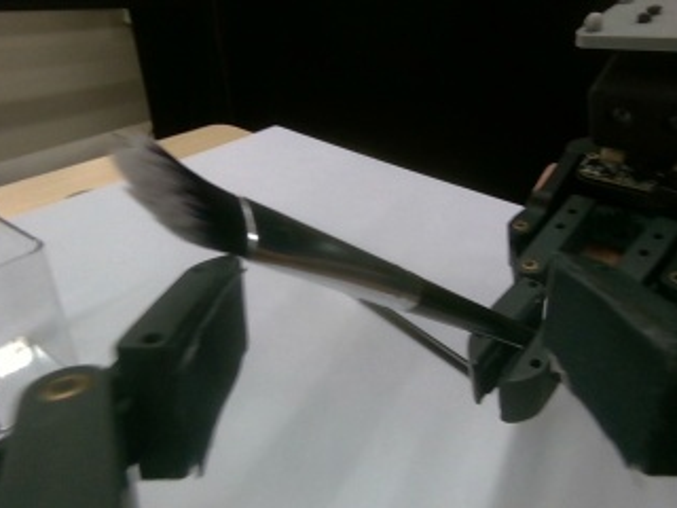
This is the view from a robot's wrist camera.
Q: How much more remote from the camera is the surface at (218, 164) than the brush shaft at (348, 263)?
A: About 16.6 inches.
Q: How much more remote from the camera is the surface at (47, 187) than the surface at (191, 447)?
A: About 15.4 inches.
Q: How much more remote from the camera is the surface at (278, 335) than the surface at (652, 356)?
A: About 8.8 inches.
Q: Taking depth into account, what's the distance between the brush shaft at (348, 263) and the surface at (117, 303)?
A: About 10.8 inches.
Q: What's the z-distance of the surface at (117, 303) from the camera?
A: About 11.8 inches.
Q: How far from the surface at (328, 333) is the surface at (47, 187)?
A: About 13.7 inches.
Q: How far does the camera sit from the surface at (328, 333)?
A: About 11.6 inches.
